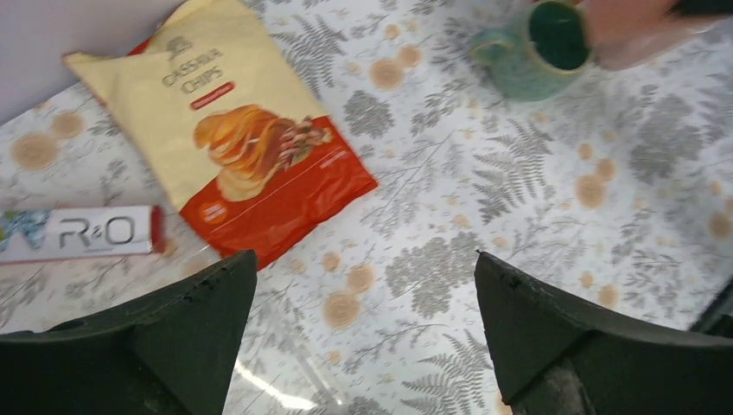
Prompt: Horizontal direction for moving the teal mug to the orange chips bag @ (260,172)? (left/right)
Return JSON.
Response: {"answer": "left"}

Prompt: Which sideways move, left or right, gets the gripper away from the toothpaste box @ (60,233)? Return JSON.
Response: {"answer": "right"}

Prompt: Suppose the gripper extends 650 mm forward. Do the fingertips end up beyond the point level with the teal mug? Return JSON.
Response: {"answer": true}

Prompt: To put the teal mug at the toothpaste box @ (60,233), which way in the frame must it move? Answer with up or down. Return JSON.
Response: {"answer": "down"}

